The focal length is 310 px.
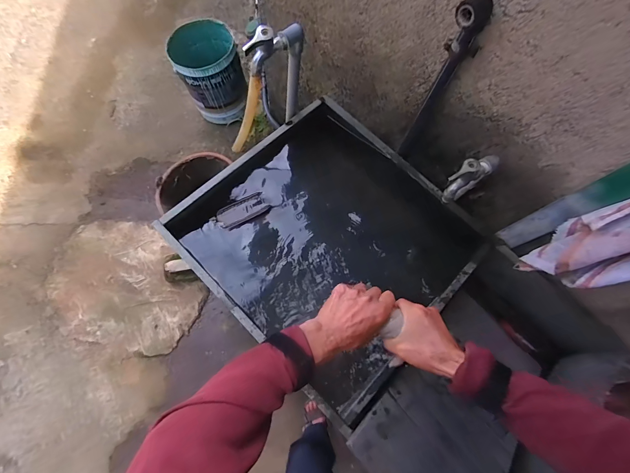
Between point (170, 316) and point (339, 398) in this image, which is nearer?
point (339, 398)

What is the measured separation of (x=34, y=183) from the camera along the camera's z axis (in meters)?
1.456

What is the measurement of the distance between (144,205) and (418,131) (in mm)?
1273

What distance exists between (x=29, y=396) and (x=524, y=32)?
1819 mm

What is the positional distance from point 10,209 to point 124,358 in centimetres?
91.0

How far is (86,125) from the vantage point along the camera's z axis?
1.587 metres

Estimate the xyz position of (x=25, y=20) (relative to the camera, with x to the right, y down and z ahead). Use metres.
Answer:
(-1.716, -1.279, 1.813)

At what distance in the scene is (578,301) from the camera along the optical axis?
0.712 metres

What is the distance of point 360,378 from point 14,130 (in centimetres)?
210.1

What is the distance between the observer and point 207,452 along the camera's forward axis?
24.3 centimetres

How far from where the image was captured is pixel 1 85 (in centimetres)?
166.7

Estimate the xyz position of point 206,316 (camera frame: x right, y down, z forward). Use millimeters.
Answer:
(-458, 336, 1288)

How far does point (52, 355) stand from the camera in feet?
4.053

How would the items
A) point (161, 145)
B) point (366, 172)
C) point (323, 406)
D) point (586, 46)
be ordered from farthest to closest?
point (161, 145) > point (366, 172) > point (323, 406) > point (586, 46)

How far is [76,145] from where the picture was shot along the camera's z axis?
1.549 metres

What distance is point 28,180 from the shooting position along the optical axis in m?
1.465

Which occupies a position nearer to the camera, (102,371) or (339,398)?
(339,398)

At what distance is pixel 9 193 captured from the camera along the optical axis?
1439mm

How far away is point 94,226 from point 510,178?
1614mm

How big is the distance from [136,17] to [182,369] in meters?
1.992

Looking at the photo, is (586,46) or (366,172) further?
(366,172)

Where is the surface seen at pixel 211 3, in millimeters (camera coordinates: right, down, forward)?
(-644, -1450, 1910)

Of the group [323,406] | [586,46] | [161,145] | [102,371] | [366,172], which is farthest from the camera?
[161,145]
